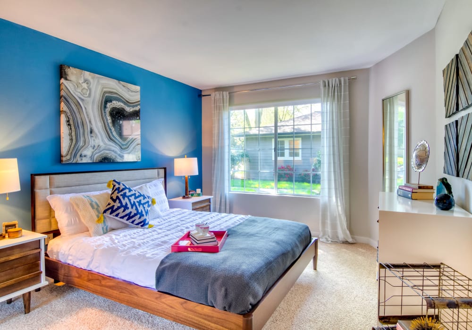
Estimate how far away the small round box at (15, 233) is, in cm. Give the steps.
Edges: (7, 234), (22, 232)
Physical span ≈ 12.8 cm
Span in pixels = √((22 - 7)² + (234 - 232)²) = 15 px
Focal length ≈ 270 px
Depth = focal length × physical span / span in pixels = 270 × 12.8 / 15 = 230.4 cm
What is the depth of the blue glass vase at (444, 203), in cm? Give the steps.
Edges: (434, 202), (454, 202)
Physical span ≈ 13.7 cm
Span in pixels = 454 - 434 = 20 px
Depth = focal length × physical span / span in pixels = 270 × 13.7 / 20 = 184.9 cm
